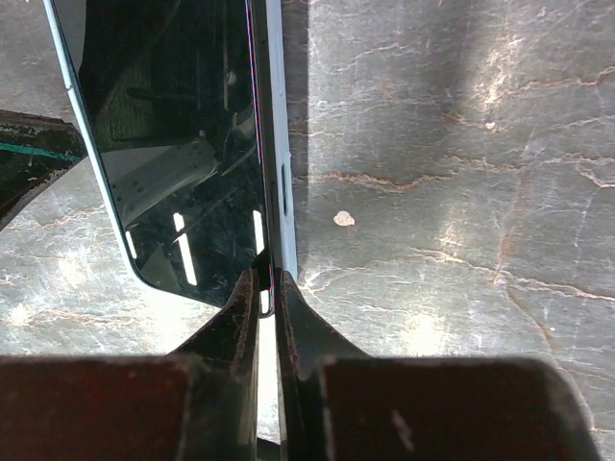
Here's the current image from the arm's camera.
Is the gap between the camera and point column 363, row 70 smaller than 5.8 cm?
no
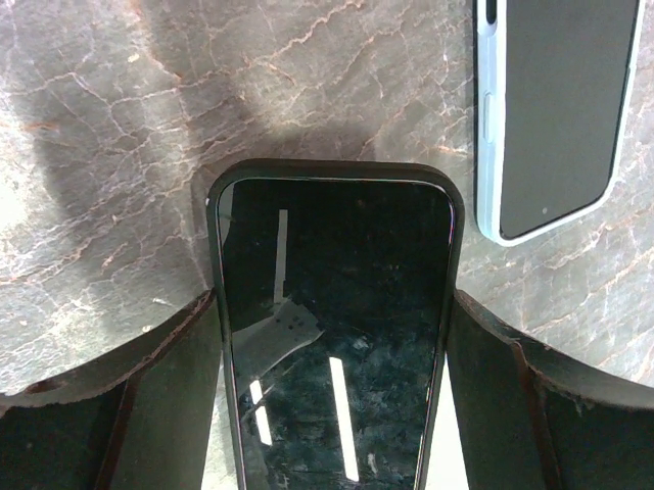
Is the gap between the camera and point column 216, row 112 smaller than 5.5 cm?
no
